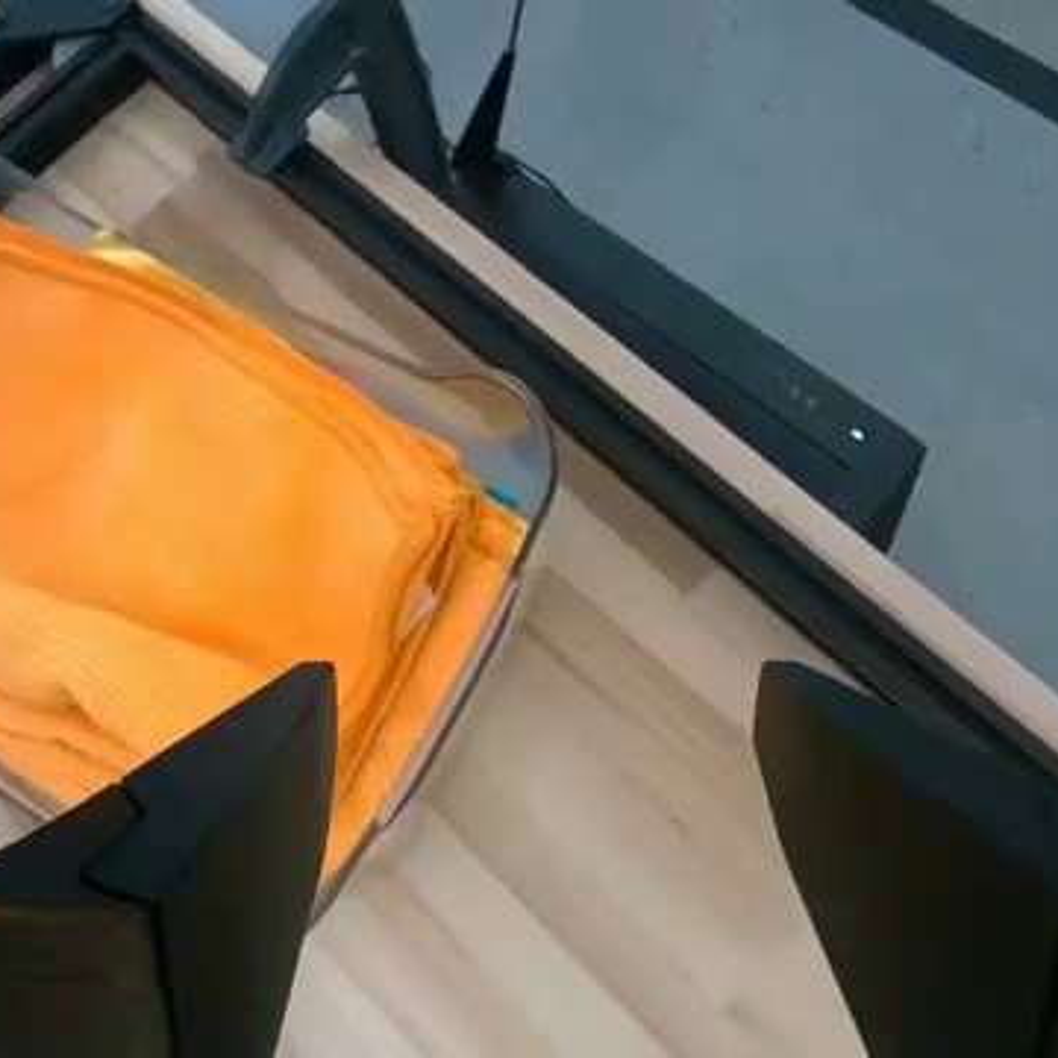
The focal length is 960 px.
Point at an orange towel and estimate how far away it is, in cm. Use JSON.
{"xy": [142, 518], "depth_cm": 29.9}
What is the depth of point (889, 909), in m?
0.080
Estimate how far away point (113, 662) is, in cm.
27.3
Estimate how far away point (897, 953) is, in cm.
7.9
